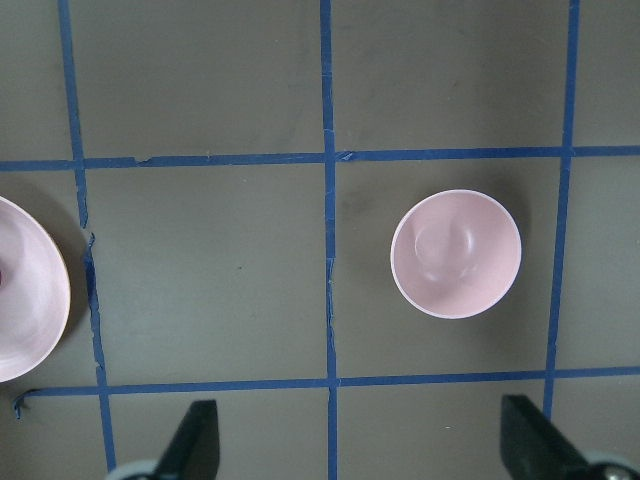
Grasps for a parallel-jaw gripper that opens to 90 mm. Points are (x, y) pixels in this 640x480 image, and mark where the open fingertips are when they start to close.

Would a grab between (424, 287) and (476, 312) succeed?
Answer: No

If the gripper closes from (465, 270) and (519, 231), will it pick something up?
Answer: No

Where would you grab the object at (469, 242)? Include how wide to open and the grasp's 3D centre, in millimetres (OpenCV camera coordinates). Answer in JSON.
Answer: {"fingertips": [[459, 230], [489, 188]], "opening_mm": 48, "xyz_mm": [145, -30, 439]}

